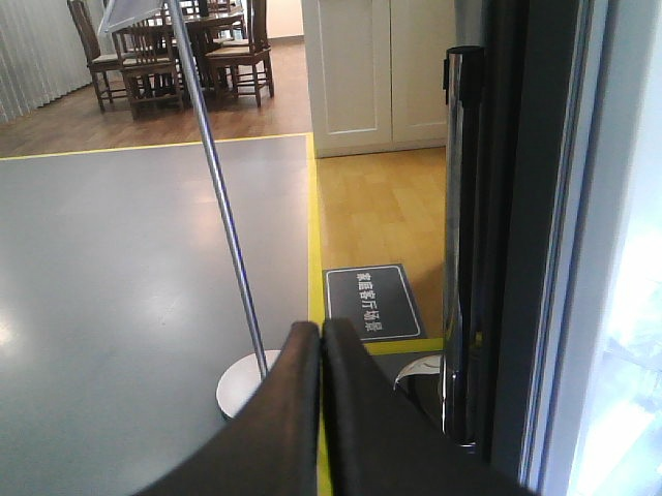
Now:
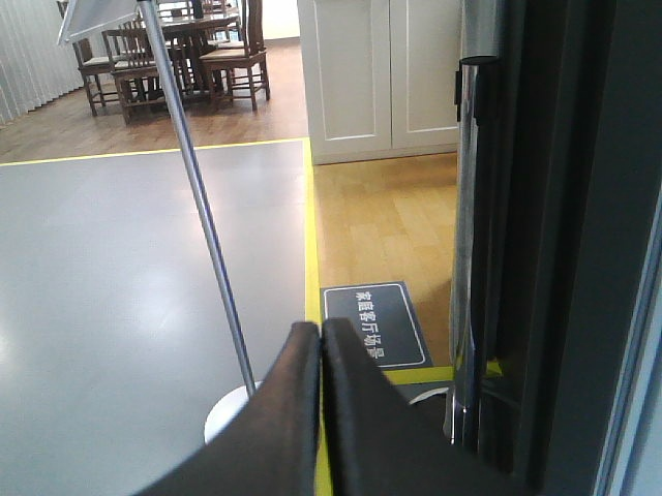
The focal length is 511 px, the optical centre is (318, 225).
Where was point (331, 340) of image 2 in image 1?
on the gripper
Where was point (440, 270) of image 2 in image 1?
[435, 253]
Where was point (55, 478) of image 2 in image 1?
[80, 435]
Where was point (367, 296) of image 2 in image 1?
[367, 276]
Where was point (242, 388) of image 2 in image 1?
[252, 355]
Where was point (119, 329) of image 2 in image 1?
[134, 306]
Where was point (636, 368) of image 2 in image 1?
[558, 262]
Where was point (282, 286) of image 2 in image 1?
[287, 268]
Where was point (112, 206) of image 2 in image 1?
[123, 196]
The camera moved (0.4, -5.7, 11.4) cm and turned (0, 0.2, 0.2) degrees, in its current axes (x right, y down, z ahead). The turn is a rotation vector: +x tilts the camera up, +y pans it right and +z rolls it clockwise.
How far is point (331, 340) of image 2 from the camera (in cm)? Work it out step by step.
Same point in image 1: it moves with the camera, so can't triangulate
Depth by eye ≈ 10.3 cm
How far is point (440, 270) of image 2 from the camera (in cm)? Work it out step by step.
Same point in image 1: (435, 253)
Lens distortion: small
Corrected for the turn = (435, 253) rotated by (0, -0.2, -0.2) degrees = (433, 253)
Disparity in y = 253 − 270 = -17 px
Pixels from centre = 253 − 225 = 28 px
Depth = (focal length × move down − pixels from centre × move ahead) / disparity = (511 × (-5.7) − 28 × 11.4) / (-17) = (-2912.7 − 319.2) / (-17) = -3231.9 / (-17) = 190.1 cm
